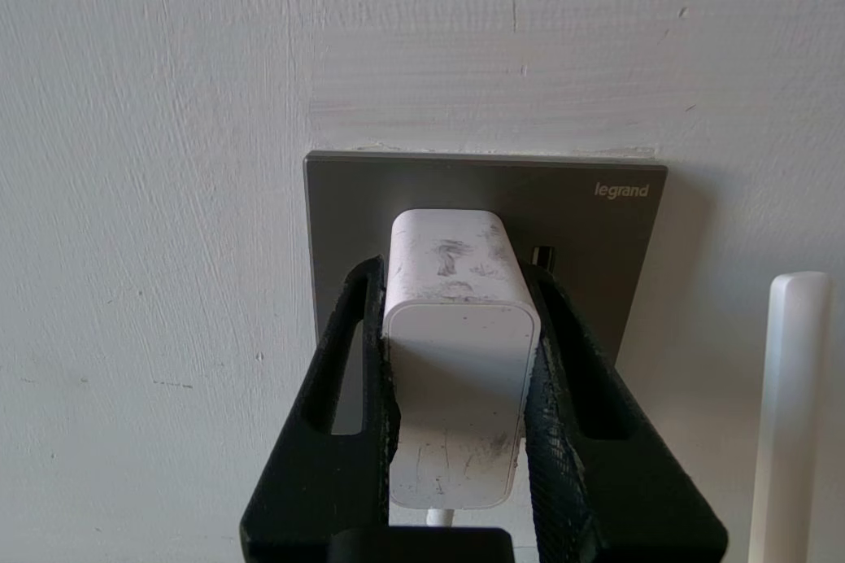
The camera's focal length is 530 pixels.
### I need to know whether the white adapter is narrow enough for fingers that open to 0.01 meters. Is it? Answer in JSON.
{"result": false}

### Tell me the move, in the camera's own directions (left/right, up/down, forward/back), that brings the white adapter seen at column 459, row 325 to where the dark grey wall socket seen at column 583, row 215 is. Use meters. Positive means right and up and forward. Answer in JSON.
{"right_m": 0.04, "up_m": 0.03, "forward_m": 0.04}

